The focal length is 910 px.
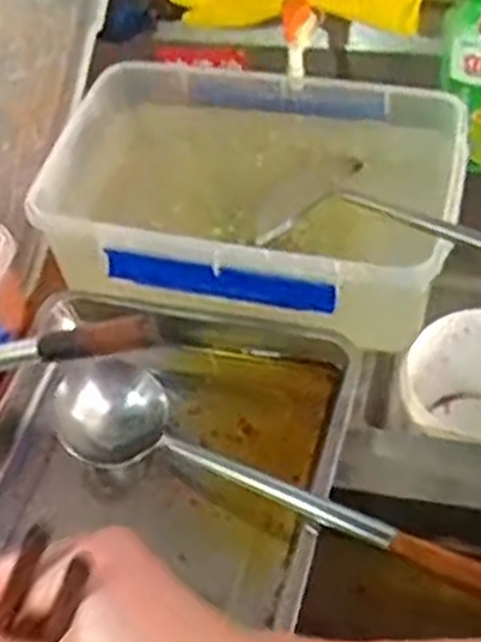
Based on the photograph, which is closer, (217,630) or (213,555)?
(217,630)

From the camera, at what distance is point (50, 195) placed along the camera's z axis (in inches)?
36.19

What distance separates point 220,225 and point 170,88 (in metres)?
0.183

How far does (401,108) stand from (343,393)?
31.1cm

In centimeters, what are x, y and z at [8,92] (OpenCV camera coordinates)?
(-25.1, -24.6, 102.6)

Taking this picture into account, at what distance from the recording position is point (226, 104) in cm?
103.7

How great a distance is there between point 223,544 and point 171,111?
480mm

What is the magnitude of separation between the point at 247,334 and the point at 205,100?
0.285 meters

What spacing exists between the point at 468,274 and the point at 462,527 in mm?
452

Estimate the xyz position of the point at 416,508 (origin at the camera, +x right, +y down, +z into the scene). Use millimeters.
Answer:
(167, 178, 846)

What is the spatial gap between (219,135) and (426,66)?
0.857ft

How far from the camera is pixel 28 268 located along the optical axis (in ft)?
3.304

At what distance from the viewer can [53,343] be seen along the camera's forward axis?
2.287 feet

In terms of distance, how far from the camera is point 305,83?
998 mm

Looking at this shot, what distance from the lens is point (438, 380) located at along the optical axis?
111.5 centimetres

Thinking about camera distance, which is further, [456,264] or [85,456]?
[456,264]

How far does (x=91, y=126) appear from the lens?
3.264 feet

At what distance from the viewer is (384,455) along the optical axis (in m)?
0.869

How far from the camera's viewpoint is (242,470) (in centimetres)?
81.2

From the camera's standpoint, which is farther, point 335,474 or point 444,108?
point 444,108

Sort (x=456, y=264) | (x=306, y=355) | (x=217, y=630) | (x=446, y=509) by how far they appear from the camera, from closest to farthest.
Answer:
1. (x=217, y=630)
2. (x=446, y=509)
3. (x=306, y=355)
4. (x=456, y=264)

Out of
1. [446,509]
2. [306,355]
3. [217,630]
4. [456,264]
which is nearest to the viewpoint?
[217,630]

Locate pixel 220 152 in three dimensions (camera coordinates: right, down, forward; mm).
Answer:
(-21, -184, 1019)
